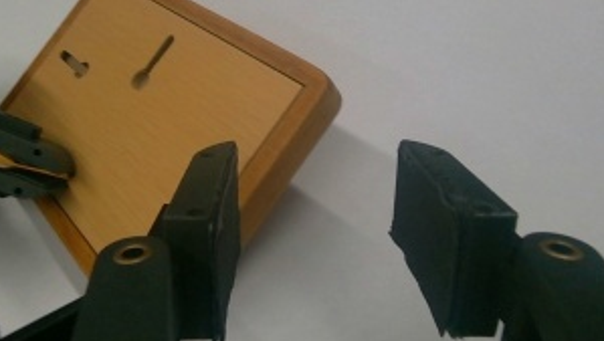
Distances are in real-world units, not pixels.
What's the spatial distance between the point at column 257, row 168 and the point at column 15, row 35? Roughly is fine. about 28 centimeters
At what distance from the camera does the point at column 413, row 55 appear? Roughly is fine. about 26 centimeters
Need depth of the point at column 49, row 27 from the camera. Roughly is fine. about 32 centimeters
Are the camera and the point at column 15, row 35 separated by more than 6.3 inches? yes
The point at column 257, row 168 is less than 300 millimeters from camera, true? yes
